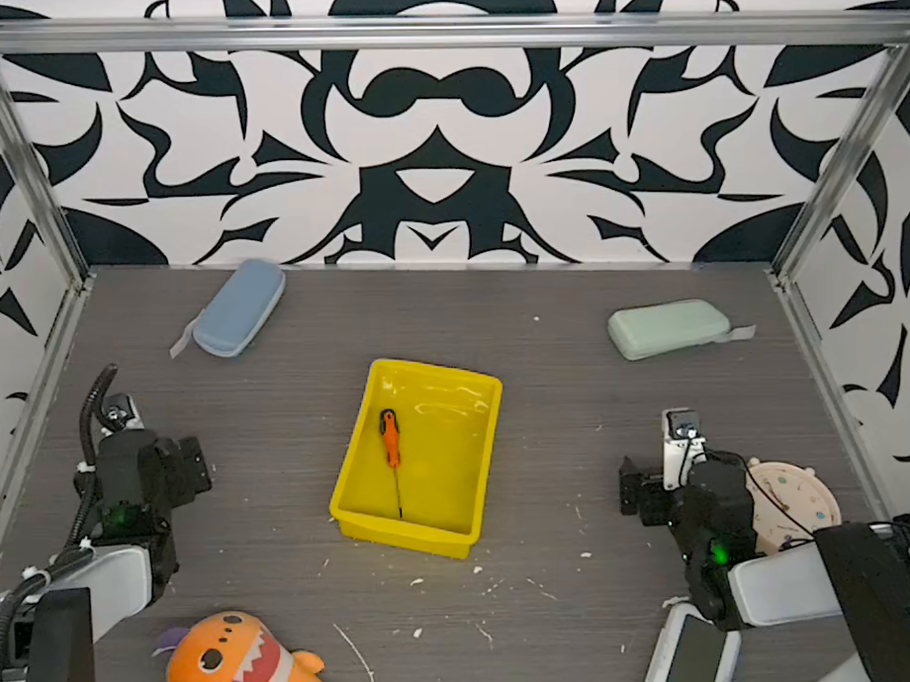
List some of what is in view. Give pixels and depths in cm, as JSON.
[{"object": "orange black handled screwdriver", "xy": [389, 420], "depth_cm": 102.1}, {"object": "yellow plastic bin", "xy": [448, 420], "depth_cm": 104.7}]
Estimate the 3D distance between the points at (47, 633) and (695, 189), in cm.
106.6
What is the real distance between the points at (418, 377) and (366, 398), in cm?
7.9
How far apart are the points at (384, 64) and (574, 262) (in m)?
0.473
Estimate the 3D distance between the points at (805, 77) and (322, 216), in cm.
72.3
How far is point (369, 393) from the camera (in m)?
0.991
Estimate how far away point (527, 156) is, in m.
1.125
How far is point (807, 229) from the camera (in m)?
1.188
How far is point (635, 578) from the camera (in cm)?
88.8
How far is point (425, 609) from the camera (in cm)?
88.6
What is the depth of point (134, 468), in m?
0.708
